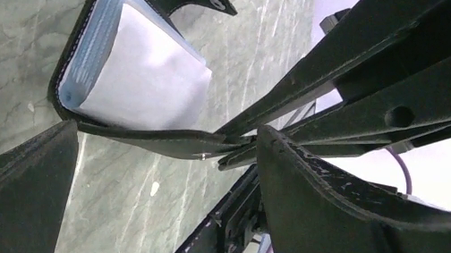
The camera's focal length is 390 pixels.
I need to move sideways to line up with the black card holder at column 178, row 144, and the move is 5 millimetres right.
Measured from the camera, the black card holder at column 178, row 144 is 170 millimetres away.
